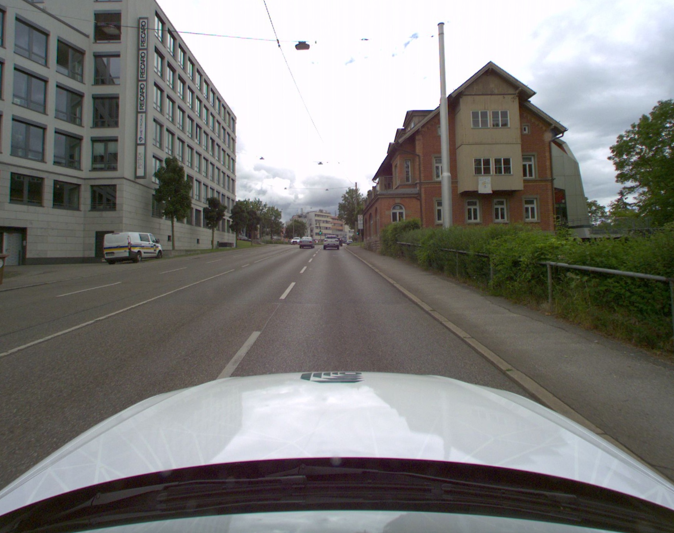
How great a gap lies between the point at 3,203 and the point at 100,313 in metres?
23.4

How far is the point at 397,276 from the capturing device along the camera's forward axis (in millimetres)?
13001

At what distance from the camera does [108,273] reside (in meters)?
17.0

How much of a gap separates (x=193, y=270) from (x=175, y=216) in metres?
17.9

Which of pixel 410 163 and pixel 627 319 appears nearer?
pixel 627 319

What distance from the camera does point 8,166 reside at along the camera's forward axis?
23.0 metres

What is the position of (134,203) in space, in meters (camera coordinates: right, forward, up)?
(-16.58, 29.76, 5.10)

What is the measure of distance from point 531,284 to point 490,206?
2299cm

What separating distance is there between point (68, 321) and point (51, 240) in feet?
81.3

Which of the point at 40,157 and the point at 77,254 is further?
the point at 77,254

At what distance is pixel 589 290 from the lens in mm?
5806

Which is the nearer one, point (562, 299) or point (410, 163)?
point (562, 299)

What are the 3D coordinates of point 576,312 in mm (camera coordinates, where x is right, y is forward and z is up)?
(3692, 6012, -678)

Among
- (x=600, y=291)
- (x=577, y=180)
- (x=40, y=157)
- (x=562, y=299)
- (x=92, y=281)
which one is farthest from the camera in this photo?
(x=577, y=180)

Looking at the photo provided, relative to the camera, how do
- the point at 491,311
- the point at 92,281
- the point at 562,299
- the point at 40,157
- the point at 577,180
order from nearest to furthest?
the point at 562,299 → the point at 491,311 → the point at 92,281 → the point at 40,157 → the point at 577,180

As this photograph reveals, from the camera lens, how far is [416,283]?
36.5ft

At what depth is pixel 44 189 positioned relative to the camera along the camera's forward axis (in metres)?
25.2

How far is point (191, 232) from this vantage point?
42400 millimetres

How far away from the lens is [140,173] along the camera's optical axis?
95.2ft

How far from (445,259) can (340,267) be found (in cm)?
595

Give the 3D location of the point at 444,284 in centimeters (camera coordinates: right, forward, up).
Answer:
(306, 1095, -47)

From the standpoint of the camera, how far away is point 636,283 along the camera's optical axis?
5.14 meters

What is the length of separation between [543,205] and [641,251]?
88.1 ft
